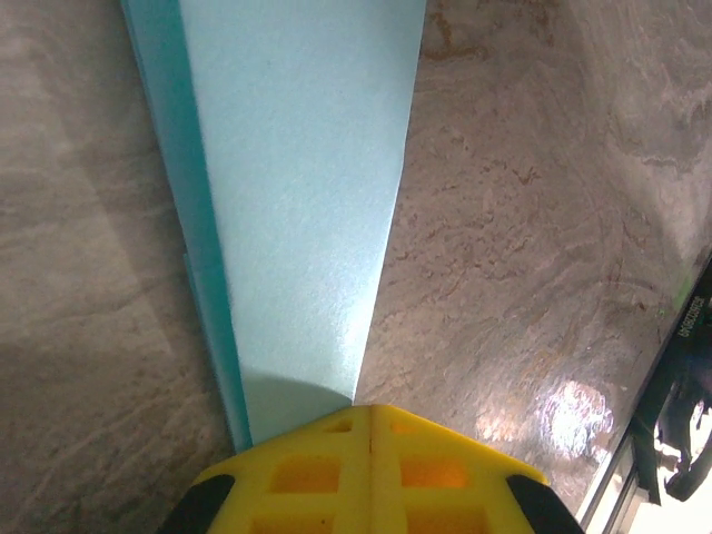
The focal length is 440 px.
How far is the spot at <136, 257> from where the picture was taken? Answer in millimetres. 64
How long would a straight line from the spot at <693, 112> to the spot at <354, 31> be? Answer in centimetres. 26.7
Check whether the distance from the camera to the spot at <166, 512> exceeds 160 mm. No
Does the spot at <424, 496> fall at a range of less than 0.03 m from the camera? No
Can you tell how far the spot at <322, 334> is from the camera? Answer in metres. 0.083
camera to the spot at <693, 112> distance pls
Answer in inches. 10.1
